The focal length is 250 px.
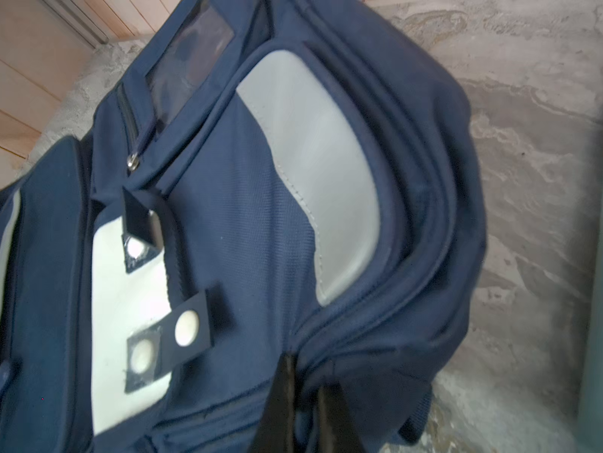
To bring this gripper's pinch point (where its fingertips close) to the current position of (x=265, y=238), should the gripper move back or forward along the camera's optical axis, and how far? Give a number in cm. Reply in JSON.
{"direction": "forward", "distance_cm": 2.3}

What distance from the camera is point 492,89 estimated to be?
7.37 inches

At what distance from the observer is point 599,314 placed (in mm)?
120

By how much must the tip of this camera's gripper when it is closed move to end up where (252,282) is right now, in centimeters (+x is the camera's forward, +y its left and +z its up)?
(2.3, 2.2, 2.4)

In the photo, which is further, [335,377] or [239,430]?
[239,430]

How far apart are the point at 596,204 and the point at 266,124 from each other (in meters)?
0.19

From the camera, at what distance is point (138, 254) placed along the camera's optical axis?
13.7cm

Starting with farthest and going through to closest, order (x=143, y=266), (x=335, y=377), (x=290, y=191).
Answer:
(x=143, y=266)
(x=290, y=191)
(x=335, y=377)

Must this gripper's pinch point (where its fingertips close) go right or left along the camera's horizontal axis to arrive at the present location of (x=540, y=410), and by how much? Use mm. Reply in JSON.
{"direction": "right", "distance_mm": 121}

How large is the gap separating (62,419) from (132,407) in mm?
46

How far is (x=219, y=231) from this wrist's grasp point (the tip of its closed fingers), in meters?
0.07

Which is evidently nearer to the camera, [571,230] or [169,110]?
[571,230]

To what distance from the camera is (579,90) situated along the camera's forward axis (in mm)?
167

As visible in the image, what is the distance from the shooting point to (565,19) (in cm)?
18.4

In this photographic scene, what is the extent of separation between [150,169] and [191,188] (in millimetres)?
40

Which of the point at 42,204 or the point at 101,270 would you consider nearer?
the point at 101,270

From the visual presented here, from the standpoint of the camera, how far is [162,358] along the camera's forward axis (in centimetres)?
11.7

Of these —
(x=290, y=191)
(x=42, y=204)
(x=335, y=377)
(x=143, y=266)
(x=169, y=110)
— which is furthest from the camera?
(x=42, y=204)

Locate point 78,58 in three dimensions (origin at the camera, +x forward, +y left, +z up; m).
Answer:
(0.523, 0.468, 0.331)

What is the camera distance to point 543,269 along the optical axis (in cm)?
14.5

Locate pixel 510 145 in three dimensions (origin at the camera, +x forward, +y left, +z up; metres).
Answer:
(0.171, -0.143, 0.052)

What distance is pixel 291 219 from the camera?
113 millimetres

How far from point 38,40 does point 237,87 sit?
61.8cm

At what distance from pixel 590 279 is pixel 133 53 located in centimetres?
61.2

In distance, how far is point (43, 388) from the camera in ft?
0.47

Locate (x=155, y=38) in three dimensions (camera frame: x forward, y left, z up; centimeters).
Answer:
(21.9, 12.8, 15.4)

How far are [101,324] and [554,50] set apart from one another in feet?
1.11
